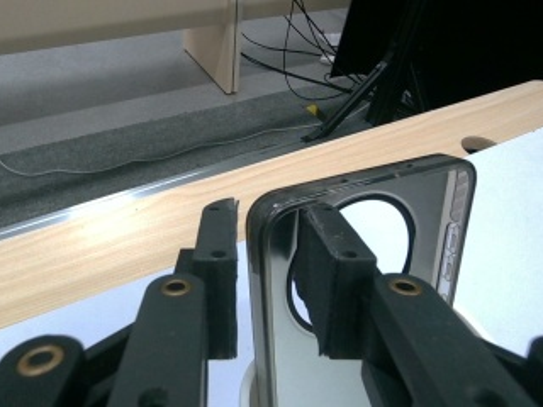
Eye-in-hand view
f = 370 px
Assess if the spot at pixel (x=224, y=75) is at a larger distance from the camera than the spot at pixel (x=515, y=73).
yes
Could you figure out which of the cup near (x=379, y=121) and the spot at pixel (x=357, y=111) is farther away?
not in the image
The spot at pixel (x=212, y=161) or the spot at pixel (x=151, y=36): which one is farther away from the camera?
spot at pixel (x=151, y=36)
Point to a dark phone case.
(x=268, y=294)
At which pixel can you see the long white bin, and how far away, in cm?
not in this picture
